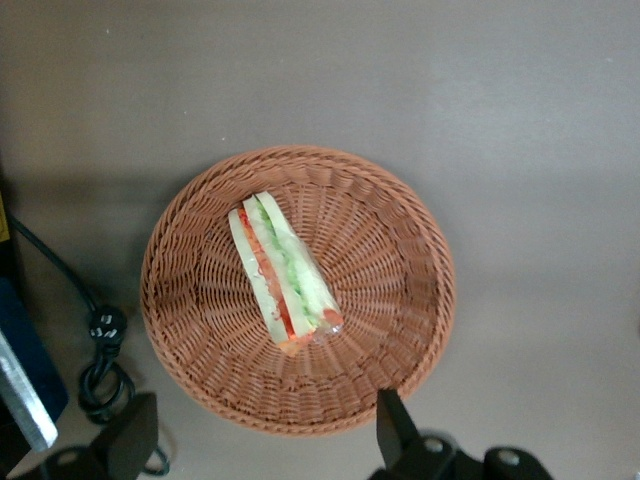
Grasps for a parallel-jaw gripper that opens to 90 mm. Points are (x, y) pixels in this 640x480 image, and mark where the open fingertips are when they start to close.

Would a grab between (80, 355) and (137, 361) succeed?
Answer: Yes

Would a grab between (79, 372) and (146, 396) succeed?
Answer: Yes

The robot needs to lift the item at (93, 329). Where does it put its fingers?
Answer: [[83, 352], [137, 362]]

